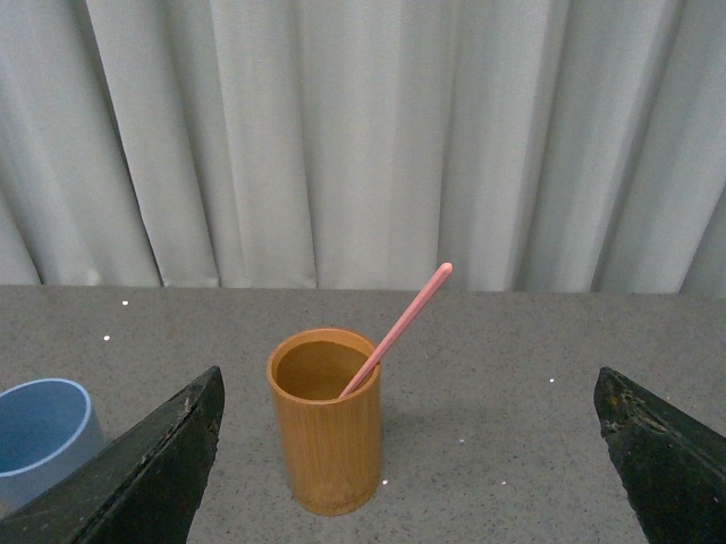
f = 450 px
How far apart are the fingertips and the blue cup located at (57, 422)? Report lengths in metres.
I estimate 0.373 m.
